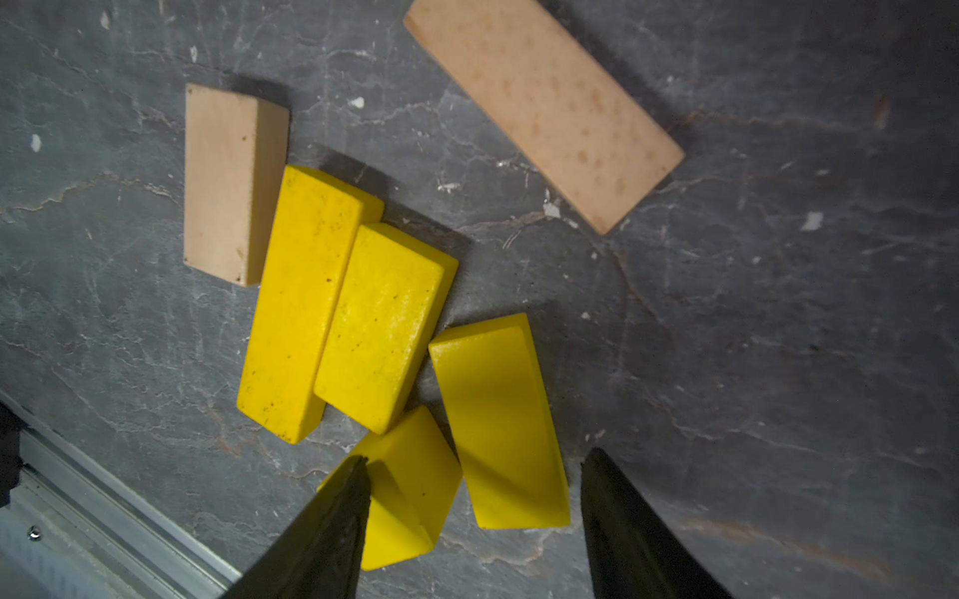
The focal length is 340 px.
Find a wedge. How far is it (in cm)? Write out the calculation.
Pixel: (498, 425)
Opposite edges: (454, 440), (550, 416)
Size in the image = sqrt((550 - 454)^2 + (440 - 416)^2) = 99 px
True size ≈ 3.1 cm
Depth = focal length * true size / size in the image = 340 * 3.1 / 99 = 10.6 cm
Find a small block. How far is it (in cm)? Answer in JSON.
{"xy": [410, 492], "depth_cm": 10.0}
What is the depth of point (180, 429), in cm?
16.6
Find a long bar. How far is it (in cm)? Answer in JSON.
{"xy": [300, 305], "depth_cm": 11.4}
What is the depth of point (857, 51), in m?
0.077
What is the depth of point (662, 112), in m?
0.090
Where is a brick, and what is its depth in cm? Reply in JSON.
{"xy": [383, 328], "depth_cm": 10.7}
